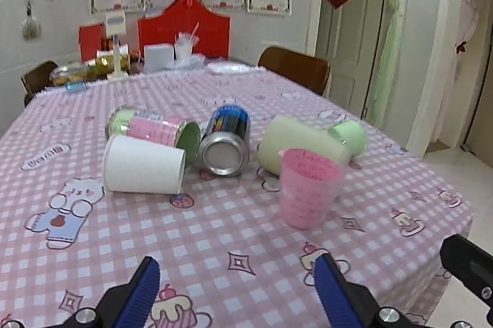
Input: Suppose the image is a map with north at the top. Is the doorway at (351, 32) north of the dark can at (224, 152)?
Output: Yes
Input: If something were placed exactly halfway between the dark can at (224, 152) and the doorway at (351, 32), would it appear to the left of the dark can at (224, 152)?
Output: No
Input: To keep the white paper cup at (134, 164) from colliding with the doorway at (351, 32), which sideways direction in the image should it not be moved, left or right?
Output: Right
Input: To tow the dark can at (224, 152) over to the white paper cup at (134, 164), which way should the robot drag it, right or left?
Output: Left
